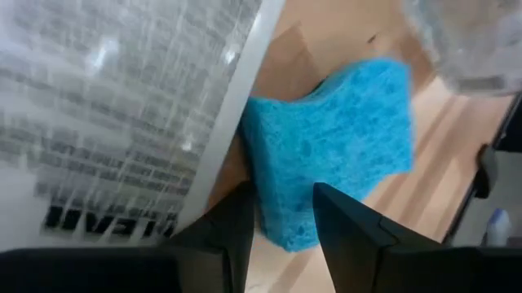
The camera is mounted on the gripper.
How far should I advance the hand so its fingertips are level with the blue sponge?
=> 0.7 centimeters.
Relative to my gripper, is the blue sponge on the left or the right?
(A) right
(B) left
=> (A)
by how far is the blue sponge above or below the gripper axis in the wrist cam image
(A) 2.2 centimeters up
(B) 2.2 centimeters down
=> (A)
